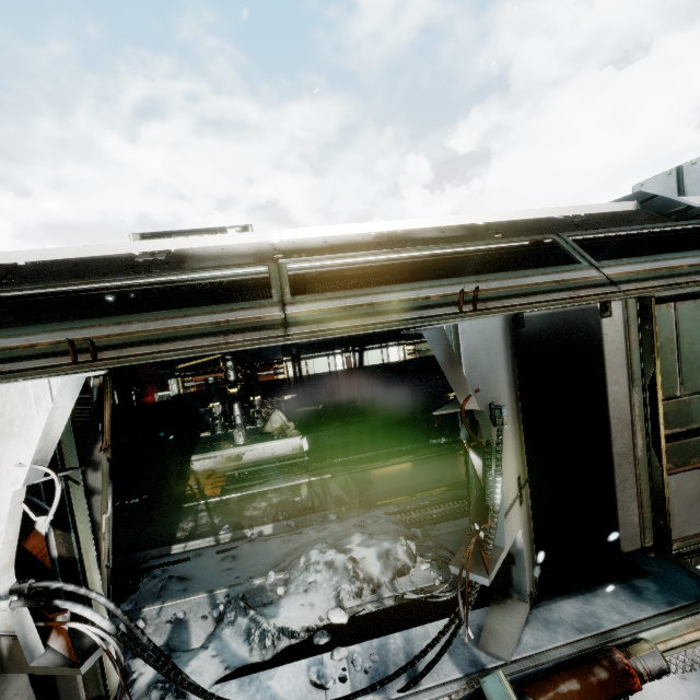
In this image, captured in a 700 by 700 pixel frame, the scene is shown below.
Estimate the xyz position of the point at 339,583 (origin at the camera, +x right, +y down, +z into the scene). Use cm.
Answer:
(-11, 243, 364)

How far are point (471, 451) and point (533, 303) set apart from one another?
1.76 m

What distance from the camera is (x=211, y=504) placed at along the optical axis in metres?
7.12

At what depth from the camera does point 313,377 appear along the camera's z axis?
37.2ft

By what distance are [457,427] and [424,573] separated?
21.1 ft

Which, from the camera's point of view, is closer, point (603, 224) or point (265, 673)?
point (265, 673)

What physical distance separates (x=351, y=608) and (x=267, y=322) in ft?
9.68

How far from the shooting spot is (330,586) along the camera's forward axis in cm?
364

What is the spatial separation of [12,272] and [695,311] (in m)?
8.24

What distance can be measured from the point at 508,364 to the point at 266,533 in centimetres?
480

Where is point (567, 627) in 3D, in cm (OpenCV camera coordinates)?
(185, 237, 299)

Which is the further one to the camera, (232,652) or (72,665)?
(232,652)

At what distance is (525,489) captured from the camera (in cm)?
329

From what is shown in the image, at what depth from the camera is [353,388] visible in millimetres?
11477

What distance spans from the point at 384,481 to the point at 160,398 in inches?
334

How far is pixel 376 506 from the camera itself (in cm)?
611

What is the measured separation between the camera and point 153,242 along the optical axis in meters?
5.51

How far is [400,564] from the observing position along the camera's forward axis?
12.7 ft

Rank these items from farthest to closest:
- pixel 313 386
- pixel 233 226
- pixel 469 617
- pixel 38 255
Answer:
pixel 313 386 > pixel 233 226 > pixel 38 255 > pixel 469 617

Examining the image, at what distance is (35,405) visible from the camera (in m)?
2.06

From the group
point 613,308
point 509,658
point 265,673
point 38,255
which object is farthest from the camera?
point 38,255

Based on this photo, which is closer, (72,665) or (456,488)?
(72,665)

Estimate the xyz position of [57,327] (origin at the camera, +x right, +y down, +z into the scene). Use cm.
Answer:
(-264, -20, 315)
